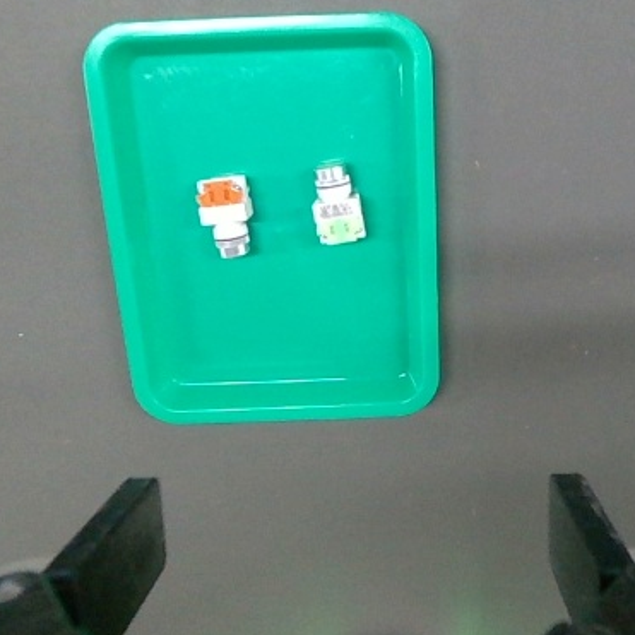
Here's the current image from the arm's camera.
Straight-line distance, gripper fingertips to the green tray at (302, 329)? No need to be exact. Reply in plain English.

That's about 428 mm.

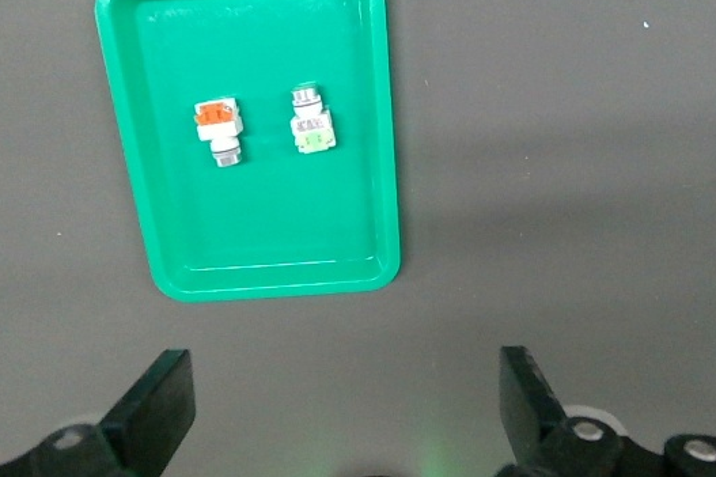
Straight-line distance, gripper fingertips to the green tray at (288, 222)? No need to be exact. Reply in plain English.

That's about 415 mm.

